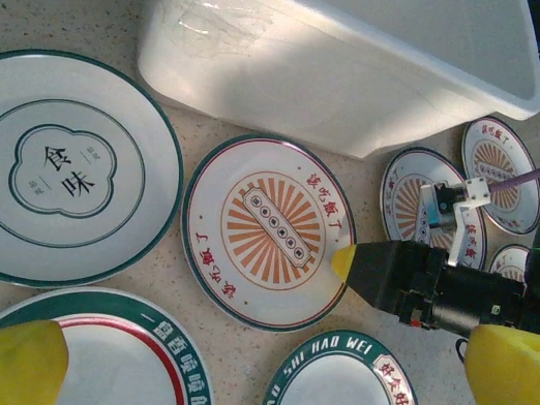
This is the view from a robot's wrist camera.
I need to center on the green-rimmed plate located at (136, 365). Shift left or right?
Left
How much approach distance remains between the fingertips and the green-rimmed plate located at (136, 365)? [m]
0.135 m
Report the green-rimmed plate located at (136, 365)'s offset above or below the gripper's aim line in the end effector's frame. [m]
0.168 m down
